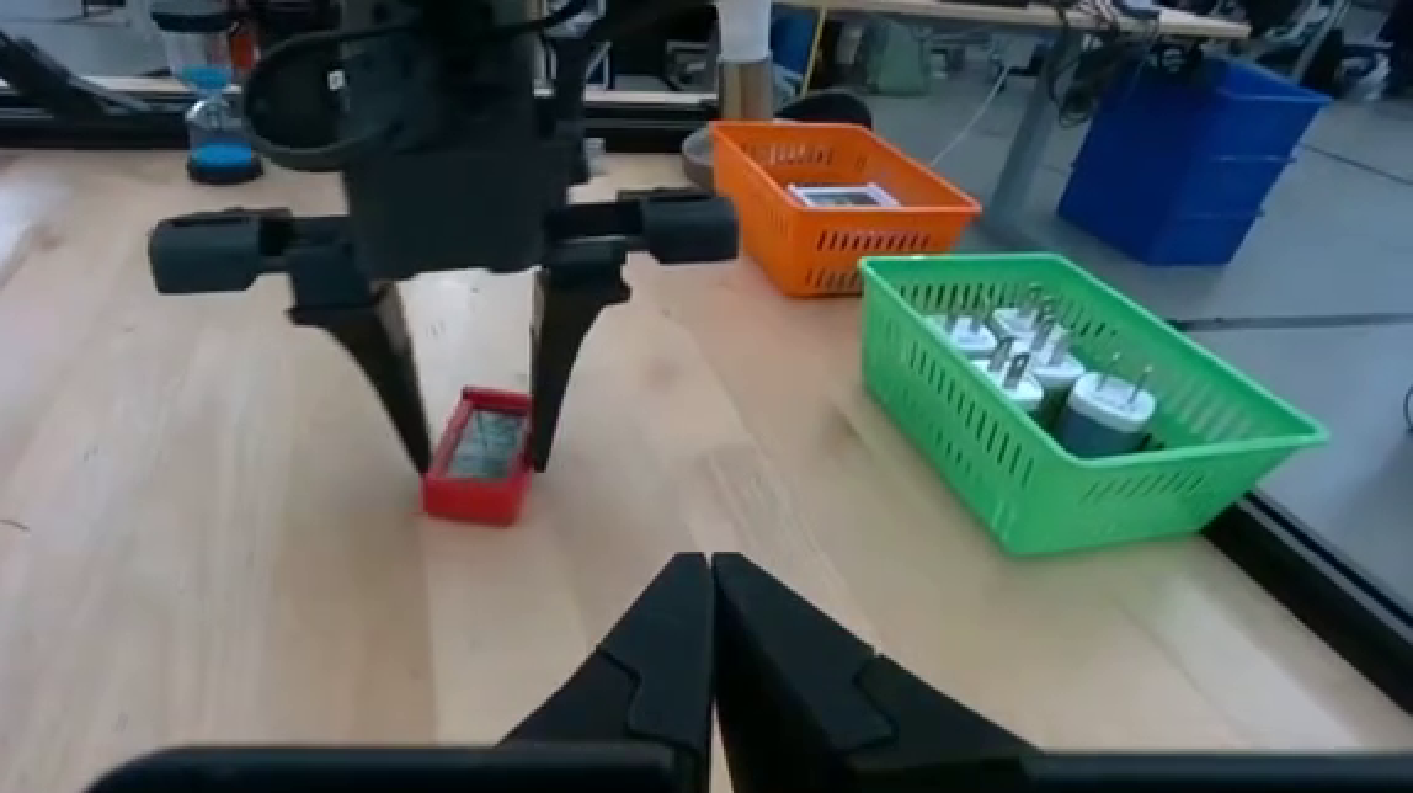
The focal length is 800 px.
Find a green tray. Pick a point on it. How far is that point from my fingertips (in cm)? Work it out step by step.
Where the fingertips would meet: at (705, 582), depth ≈ 10.9 cm
Green tray: at (1059, 503), depth ≈ 27.1 cm
Forward = object depth - fingertip depth = 27.1 - 10.9 = 16.2 cm
Right of the fingertips ≈ 13.7 cm
Down from the fingertips ≈ 0.1 cm
Straight-line distance = √(forward² + right² + down²) = √(16.2² + 13.7² + 0.1²) = 21.2 cm
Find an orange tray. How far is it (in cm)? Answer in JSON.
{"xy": [808, 242], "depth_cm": 42.7}
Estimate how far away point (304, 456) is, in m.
0.308
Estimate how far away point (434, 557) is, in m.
0.272
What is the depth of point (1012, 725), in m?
0.239
